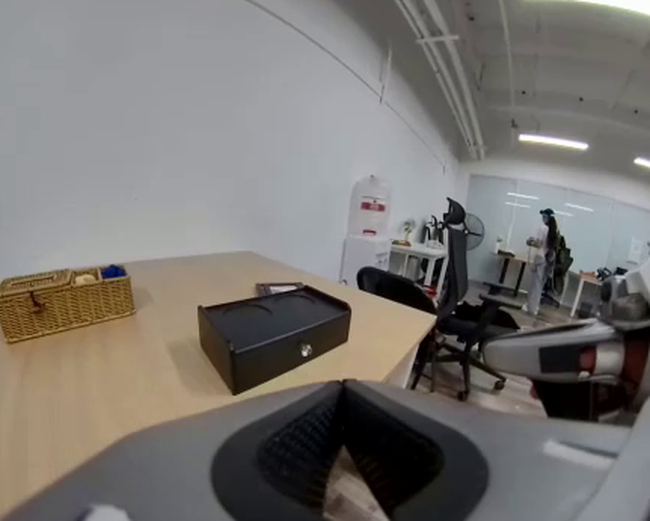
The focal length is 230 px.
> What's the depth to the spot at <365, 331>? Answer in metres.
~0.488 metres
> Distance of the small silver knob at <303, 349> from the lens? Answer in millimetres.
~344 millimetres
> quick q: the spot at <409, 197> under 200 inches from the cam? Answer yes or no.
Yes
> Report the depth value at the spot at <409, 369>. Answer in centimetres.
~62.7 centimetres
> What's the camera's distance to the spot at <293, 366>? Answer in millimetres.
~338 millimetres
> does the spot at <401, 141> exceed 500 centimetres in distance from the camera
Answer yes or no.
No
